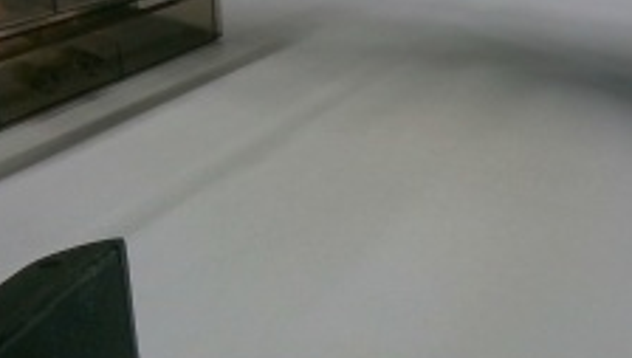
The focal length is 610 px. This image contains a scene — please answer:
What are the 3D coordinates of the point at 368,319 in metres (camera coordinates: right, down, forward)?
(0.018, 0.047, 0.201)

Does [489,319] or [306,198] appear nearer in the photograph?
[489,319]

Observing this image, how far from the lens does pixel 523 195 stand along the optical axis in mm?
266

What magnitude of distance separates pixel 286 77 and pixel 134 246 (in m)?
0.16

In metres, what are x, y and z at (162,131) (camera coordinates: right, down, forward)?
(-0.072, -0.022, 0.306)

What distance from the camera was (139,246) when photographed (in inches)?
9.15

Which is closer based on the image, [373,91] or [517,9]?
[373,91]

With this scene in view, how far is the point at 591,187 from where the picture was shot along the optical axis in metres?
0.27

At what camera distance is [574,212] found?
0.26 meters

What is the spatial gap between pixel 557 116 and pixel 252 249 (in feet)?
0.65

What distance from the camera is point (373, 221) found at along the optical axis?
0.25m

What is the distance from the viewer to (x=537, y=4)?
1.659 feet

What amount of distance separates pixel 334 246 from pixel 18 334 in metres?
0.17

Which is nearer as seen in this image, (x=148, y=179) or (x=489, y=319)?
(x=489, y=319)

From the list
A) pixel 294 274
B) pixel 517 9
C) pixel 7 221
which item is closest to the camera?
pixel 294 274

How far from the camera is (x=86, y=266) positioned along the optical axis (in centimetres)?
8.4

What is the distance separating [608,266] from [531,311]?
0.04 meters

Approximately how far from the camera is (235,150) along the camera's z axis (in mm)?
291

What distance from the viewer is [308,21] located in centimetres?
44.3

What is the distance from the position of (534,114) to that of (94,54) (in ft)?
0.77

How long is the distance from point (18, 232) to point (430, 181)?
16.7 cm

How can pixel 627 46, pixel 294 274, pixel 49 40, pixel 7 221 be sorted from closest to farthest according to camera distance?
pixel 294 274
pixel 7 221
pixel 49 40
pixel 627 46

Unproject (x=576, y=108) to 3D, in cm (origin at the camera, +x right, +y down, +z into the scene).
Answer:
(15.0, -4.0, 34.3)
